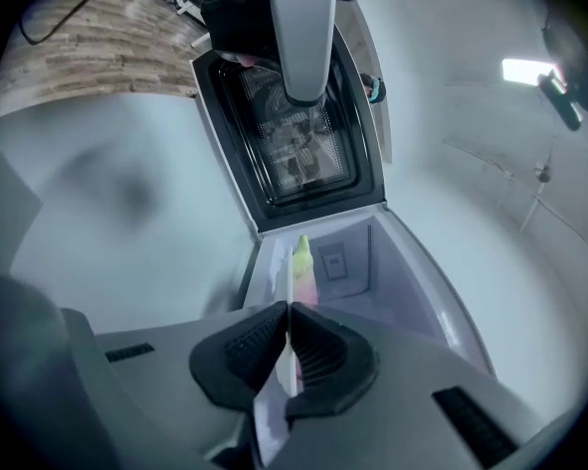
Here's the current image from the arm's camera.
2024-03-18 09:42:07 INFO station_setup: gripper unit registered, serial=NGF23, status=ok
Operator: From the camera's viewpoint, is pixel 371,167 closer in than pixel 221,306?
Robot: No.
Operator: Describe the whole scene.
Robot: A gripper with two fingers reaches toward an open microwave that has a pale green and pink object inside. The microwave is surrounded by pale surfaces, and a wood-look floor shows at the upper left. A bright light is visible at the upper right.
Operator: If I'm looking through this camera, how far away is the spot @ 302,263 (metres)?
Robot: 0.162
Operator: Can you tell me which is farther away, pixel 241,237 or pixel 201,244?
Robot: pixel 241,237
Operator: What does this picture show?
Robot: It shows a close view from a gripper in front of an open microwave with a pale green and pink item inside.
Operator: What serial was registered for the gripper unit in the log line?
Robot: The registered serial was NGF23.
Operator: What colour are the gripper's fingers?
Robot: Black
